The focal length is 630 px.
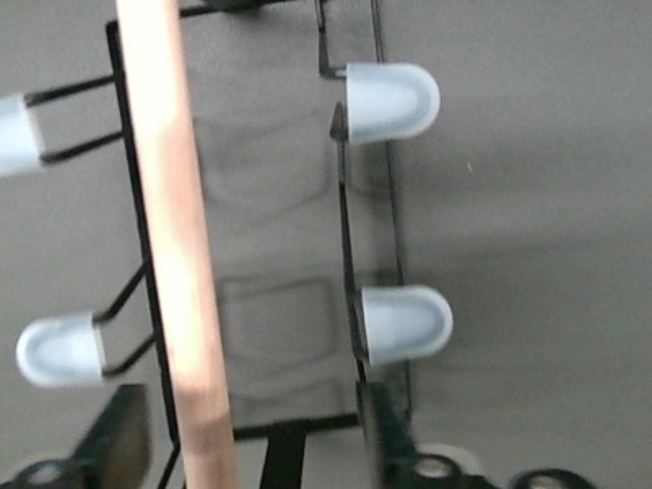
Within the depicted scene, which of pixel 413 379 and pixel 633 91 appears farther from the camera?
pixel 413 379

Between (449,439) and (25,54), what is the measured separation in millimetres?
303

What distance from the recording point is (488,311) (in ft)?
1.108

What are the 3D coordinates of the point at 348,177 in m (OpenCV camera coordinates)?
(0.011, -0.034, 0.322)

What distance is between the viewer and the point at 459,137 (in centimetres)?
31.6

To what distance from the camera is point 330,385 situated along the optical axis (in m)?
0.348

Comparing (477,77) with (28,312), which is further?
(28,312)

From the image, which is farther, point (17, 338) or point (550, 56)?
point (17, 338)

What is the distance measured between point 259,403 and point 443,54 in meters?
0.209

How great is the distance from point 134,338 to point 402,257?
0.151 metres

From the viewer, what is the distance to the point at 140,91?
136mm

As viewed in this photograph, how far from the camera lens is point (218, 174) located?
321 millimetres

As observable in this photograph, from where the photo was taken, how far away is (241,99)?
312 mm

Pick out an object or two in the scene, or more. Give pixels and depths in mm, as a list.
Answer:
- rod (178, 246): 144 mm

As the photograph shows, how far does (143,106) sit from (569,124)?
0.242 m

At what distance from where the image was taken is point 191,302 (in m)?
0.147

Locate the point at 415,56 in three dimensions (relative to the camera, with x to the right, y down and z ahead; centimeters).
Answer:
(4.4, -9.3, 30.7)

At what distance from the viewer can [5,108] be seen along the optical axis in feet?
0.514
